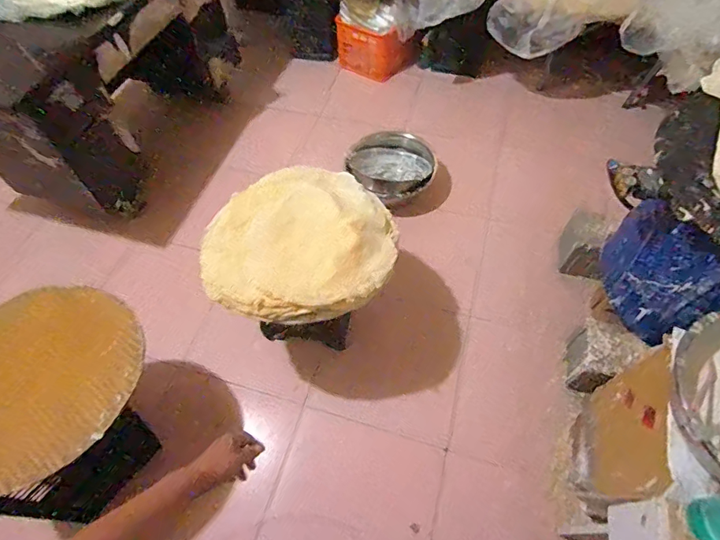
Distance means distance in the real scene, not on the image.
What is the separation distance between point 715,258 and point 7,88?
73.90 inches

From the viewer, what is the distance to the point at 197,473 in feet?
1.908

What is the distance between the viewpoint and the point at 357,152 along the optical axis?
6.598 feet

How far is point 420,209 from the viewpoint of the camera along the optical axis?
2006 millimetres

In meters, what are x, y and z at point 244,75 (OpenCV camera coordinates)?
(-0.651, -1.094, 2.345)

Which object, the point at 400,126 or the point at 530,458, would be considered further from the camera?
the point at 400,126

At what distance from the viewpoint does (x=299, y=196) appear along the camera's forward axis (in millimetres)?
1301

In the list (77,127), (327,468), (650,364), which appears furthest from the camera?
(77,127)

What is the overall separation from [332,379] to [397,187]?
83.2cm

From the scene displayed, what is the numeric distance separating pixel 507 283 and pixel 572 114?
1263mm

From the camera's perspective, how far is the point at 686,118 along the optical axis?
3.387ft

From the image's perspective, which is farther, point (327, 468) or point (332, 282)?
point (327, 468)

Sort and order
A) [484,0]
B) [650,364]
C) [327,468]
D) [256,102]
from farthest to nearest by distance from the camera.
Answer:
[256,102] > [484,0] > [327,468] > [650,364]

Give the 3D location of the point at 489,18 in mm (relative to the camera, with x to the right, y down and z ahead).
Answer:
(646, -1258, 2100)

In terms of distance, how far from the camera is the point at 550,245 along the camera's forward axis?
1740 millimetres

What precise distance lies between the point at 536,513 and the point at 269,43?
99.15 inches

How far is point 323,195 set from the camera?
4.277 ft

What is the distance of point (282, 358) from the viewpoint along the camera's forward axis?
155.8 cm

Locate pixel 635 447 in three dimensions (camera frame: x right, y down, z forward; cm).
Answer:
(67.6, 43.5, 106.2)

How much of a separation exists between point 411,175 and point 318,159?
2.395 feet

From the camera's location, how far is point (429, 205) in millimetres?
1995

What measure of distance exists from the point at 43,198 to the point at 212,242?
0.853m

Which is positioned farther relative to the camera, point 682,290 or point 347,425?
point 347,425
